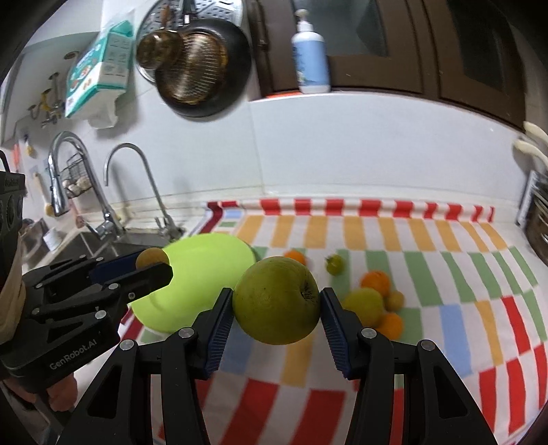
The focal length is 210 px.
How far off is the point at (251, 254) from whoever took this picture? 33.4 cm.
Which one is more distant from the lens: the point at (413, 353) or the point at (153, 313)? The point at (153, 313).
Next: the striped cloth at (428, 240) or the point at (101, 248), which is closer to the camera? The striped cloth at (428, 240).
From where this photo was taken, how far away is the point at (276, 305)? 9.4 cm.
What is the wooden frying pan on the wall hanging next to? The large hanging pan is black and looks metal, not wooden; it's beside a blue and white bottle.
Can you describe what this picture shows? A black gripper holds a round green fruit above a kitchen surface with a striped covering, a green plate and several other fruits, with a sink and hanging pans behind.
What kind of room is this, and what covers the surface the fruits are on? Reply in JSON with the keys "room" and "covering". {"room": "kitchen", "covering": "multicoloured striped cloth"}
